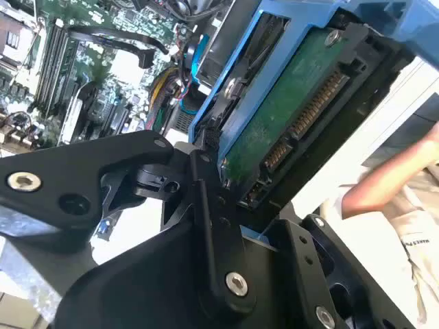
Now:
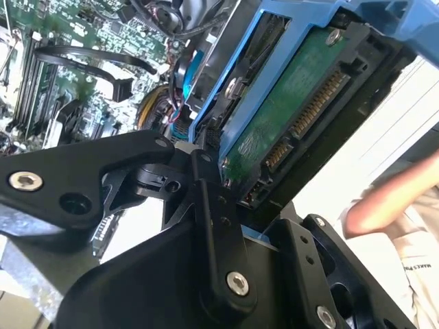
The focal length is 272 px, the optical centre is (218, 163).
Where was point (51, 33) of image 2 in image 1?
[72, 20]
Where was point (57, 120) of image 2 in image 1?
[78, 97]
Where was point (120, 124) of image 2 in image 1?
[131, 105]
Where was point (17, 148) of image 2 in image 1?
[36, 128]
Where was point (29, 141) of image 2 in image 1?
[47, 121]
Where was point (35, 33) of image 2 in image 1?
[58, 20]
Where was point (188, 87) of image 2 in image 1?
[196, 65]
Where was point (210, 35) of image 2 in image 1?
[215, 19]
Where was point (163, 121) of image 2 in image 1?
[171, 103]
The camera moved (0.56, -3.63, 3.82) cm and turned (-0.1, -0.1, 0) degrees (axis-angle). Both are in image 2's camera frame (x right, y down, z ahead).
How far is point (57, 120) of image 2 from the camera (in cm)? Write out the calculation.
In image 1: (78, 97)
Lens distortion: small
With the camera's turn undone = (78, 97) rotated by (0.1, 0.1, 0) degrees = (79, 97)
Shift in y = 97 − 120 = -23 px
Pixels from centre = 97 − 163 = -66 px
Depth = (focal length × move down − pixels from centre × move ahead) ÷ shift = (272 × (-3.63) − (-66) × 3.82) ÷ (-23) = (-987.36 − (-252.12)) ÷ (-23) = -735.24 ÷ (-23) = 32.0 cm
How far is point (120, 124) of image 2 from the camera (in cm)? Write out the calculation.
In image 1: (131, 105)
Lens distortion: small
With the camera's turn undone = (131, 105) rotated by (0.1, 0.1, 0) degrees = (131, 105)
Shift in y = 105 − 124 = -19 px
Pixels from centre = 105 − 163 = -58 px
Depth = (focal length × move down − pixels from centre × move ahead) ÷ shift = (272 × (-3.63) − (-58) × 3.82) ÷ (-19) = (-987.36 − (-221.56)) ÷ (-19) = -765.8 ÷ (-19) = 40.3 cm
